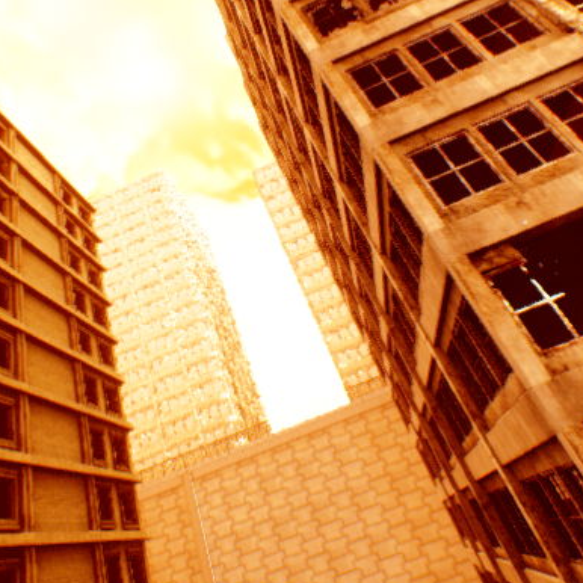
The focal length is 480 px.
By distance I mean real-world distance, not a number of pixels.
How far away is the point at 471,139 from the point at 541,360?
459cm

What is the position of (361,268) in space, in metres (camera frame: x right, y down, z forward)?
(2.75, -1.08, 20.20)

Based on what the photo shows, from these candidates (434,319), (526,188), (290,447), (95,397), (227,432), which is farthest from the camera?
(227,432)

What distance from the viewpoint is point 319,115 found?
15147mm

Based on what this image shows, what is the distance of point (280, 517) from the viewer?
165ft

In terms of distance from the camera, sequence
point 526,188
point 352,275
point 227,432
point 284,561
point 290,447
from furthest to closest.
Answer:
point 227,432, point 290,447, point 284,561, point 352,275, point 526,188

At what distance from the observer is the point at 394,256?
14123mm

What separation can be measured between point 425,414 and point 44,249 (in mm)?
22065

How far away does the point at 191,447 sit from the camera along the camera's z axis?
63667mm

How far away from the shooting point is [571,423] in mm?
7798

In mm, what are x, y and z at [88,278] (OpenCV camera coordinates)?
(-14375, -983, 32758)

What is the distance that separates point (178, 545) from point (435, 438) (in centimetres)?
3839

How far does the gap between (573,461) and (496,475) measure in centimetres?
659

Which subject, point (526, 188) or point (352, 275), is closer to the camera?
point (526, 188)

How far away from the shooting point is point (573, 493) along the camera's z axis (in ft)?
30.0

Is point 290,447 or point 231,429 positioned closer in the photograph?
point 290,447

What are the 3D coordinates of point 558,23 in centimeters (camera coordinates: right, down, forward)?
(585, -598, 1075)

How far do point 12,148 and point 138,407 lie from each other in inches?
1810

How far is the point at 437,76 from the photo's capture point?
45.4 feet

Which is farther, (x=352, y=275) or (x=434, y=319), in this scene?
(x=352, y=275)

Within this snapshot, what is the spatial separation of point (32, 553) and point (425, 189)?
62.9ft

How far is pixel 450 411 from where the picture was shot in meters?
16.1

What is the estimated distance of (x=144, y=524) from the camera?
171 ft
